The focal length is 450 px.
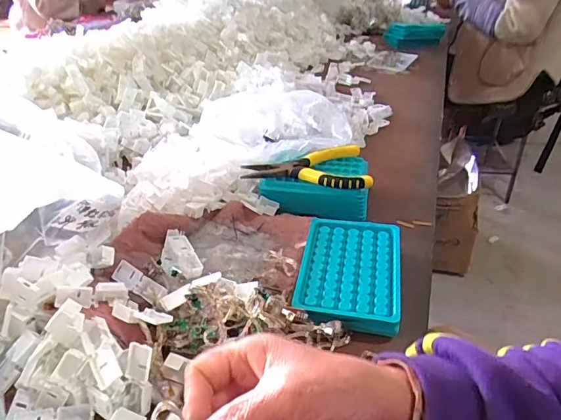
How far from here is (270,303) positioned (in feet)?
1.250

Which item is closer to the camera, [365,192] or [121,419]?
[121,419]

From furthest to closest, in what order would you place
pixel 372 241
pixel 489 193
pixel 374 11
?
pixel 489 193, pixel 374 11, pixel 372 241

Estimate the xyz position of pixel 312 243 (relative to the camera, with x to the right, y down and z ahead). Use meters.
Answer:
(0.034, 0.036, 0.476)

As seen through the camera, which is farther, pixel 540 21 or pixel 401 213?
pixel 540 21

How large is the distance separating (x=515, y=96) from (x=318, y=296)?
1.607m

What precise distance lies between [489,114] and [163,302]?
1.739 meters

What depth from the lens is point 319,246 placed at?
473mm

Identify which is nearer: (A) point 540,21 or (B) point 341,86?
(B) point 341,86

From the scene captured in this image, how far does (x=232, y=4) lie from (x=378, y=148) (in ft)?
1.861

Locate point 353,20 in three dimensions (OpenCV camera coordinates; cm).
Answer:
(20.1, -52.1, 123.2)

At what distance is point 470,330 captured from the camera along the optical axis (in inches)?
51.38

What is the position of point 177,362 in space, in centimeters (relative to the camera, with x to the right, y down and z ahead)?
(-8.0, 11.8, 34.8)

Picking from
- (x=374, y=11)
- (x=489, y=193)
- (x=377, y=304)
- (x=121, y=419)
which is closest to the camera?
(x=121, y=419)

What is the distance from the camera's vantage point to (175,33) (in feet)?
3.037

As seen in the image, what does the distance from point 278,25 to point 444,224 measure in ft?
2.546

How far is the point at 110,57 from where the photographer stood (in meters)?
0.841

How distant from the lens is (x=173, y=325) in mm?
365

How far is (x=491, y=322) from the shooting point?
1.341 m

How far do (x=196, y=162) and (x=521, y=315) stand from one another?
1.221 meters

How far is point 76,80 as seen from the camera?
773mm

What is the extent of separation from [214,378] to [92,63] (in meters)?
0.709

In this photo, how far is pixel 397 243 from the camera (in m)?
0.474
